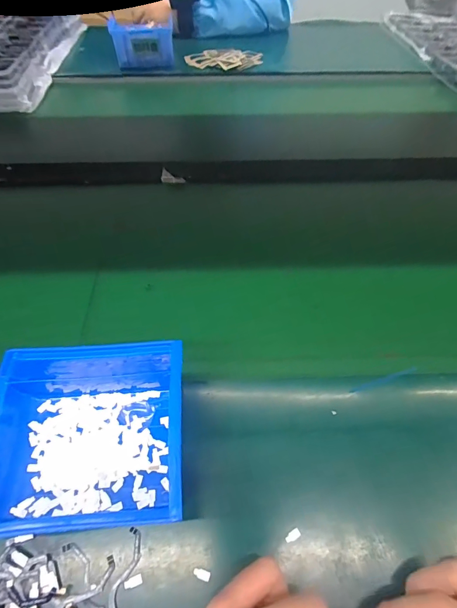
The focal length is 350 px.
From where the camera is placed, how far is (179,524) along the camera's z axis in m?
0.240

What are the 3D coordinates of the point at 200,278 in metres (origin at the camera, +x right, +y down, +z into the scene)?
(-0.032, -0.029, 0.390)

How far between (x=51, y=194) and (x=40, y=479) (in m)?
0.356

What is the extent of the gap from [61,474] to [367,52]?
1023 mm

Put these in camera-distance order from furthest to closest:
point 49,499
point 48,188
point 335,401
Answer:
point 48,188 > point 335,401 > point 49,499

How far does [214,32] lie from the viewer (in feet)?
2.678

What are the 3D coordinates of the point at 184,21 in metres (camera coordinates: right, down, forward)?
(-0.100, -0.652, 0.798)

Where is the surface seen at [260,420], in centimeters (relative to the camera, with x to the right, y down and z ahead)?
(2.6, 9.3, 27.5)

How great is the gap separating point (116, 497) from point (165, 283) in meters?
0.210

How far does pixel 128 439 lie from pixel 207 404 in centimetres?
6.6

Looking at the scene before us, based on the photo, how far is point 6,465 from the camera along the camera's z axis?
0.241 m

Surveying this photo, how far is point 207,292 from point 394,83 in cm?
60.4

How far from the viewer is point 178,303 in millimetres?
380

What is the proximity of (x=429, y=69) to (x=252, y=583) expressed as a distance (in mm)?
878

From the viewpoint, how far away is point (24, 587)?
21.6 cm

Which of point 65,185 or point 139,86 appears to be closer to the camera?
point 65,185

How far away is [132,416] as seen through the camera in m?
0.272

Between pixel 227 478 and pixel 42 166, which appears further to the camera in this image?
pixel 42 166

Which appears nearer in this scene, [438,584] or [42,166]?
[438,584]

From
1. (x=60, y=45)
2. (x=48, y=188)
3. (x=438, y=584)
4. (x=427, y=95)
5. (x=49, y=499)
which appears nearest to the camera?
(x=438, y=584)

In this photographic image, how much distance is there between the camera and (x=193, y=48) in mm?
843

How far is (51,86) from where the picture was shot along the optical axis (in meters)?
0.655

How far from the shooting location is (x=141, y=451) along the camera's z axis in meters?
0.260
